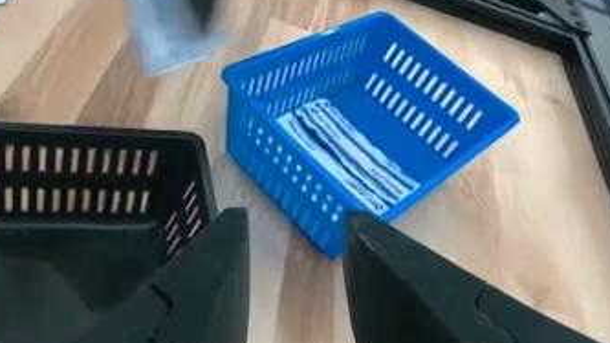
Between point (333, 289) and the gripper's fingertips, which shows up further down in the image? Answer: point (333, 289)
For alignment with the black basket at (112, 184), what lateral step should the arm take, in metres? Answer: 0.07 to the left
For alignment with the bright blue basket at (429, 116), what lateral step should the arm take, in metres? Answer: 0.11 to the right
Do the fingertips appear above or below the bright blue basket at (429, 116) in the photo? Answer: below
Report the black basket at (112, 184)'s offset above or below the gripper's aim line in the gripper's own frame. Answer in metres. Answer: 0.07 down
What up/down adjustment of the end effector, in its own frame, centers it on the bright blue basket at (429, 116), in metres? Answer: 0.07 down
